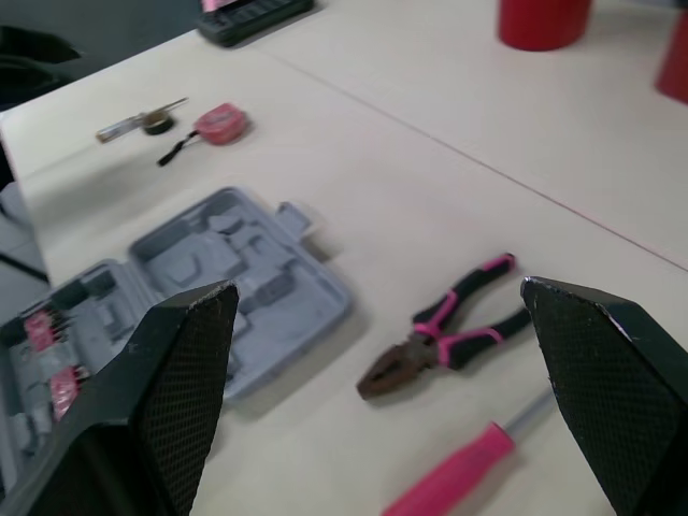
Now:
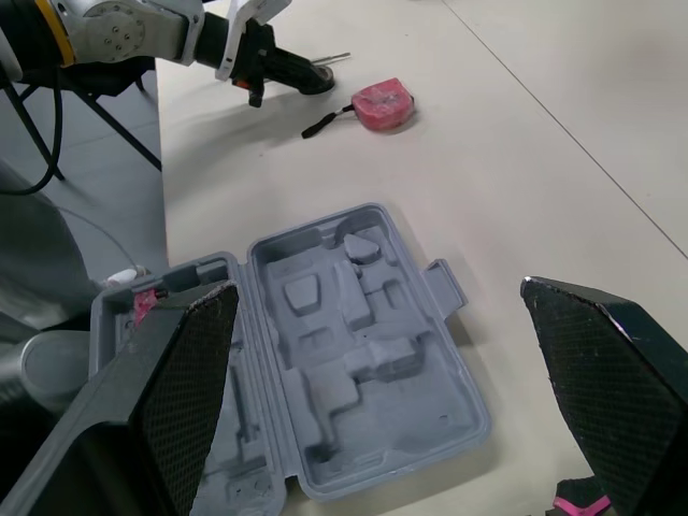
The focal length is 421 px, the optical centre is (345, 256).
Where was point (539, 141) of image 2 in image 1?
[348, 116]
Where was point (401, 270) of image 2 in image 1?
[260, 226]
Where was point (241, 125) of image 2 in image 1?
[102, 171]
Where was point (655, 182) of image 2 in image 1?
[433, 119]
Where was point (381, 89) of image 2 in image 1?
[216, 113]
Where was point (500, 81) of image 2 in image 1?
[311, 86]
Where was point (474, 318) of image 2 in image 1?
[326, 240]
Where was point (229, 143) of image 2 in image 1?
[92, 188]
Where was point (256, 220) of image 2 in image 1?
[131, 235]
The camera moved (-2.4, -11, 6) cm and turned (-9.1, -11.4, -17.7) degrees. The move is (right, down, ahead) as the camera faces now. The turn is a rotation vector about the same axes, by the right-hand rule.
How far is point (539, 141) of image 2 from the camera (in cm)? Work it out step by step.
Match in image 1: (348, 116)
Lens distortion: small
Without the rotation = (348, 116) rotated by (9.1, 11.4, 17.7) degrees = (494, 54)
Shift in y = 54 - 141 = -87 px
Pixels from centre = 54 - 256 = -202 px
Depth = (focal length × move down - pixels from centre × move ahead) / shift = (421 × (-11) - (-202) × 6) / (-87) = (-4631 - (-1212)) / (-87) = -3419 / (-87) = 39.3 cm
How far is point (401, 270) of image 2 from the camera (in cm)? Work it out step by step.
Match in image 1: (260, 226)
Lens distortion: small
Without the rotation = (260, 226) rotated by (9.1, 11.4, 17.7) degrees = (366, 147)
Shift in y = 147 - 270 = -123 px
Pixels from centre = 147 - 256 = -109 px
Depth = (focal length × move down - pixels from centre × move ahead) / shift = (421 × (-11) - (-109) × 6) / (-123) = (-4631 - (-654)) / (-123) = -3977 / (-123) = 32.3 cm
